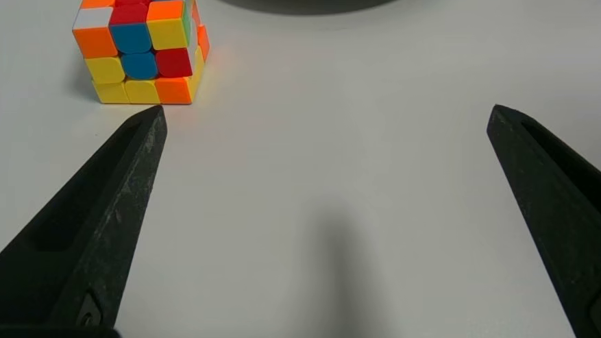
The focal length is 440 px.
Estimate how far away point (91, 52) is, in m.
0.236
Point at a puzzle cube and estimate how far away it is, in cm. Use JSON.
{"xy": [140, 33], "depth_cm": 22.9}
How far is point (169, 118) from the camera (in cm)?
25.7
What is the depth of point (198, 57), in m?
0.270
